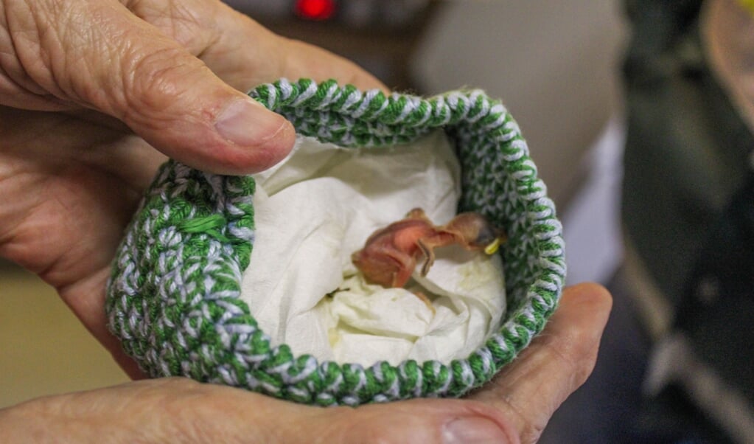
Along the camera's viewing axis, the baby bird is 26.8 centimetres out.
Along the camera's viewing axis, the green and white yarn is 23.9 centimetres out.
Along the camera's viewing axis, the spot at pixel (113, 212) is 29.3 centimetres out.
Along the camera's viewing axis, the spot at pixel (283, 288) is 25.1 centimetres out.
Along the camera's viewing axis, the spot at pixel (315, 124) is 25.8 centimetres out.
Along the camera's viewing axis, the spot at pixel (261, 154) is 23.2 centimetres out.
